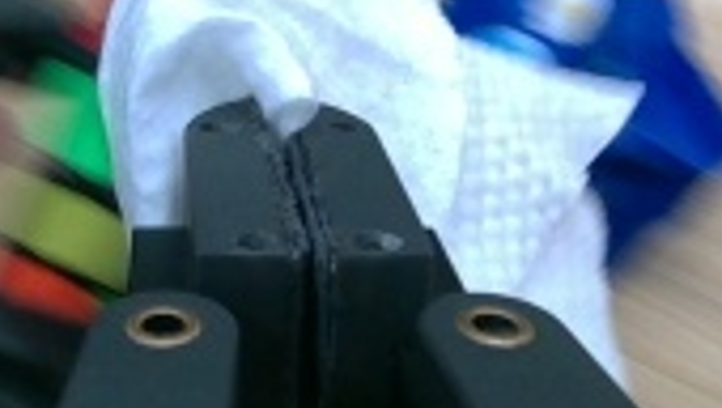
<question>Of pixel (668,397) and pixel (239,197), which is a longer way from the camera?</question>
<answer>Pixel (668,397).</answer>
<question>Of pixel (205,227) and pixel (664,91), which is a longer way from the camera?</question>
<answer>Pixel (664,91).</answer>
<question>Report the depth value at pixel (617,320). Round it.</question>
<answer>Approximately 0.27 m.</answer>
